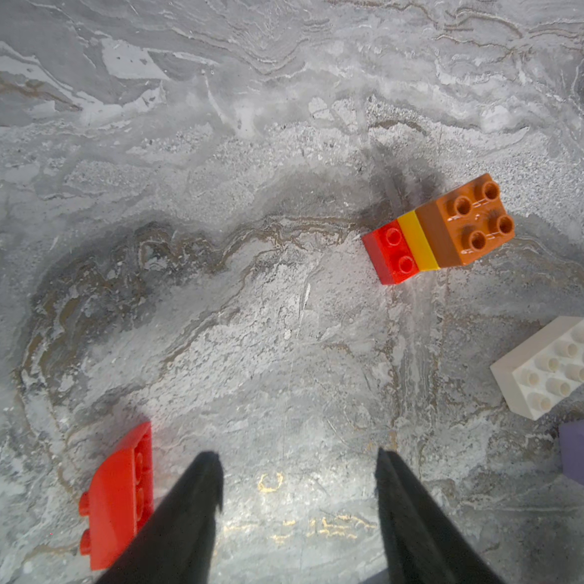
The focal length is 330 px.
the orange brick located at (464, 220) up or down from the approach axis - up
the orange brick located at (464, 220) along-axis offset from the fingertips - 9.1 centimeters
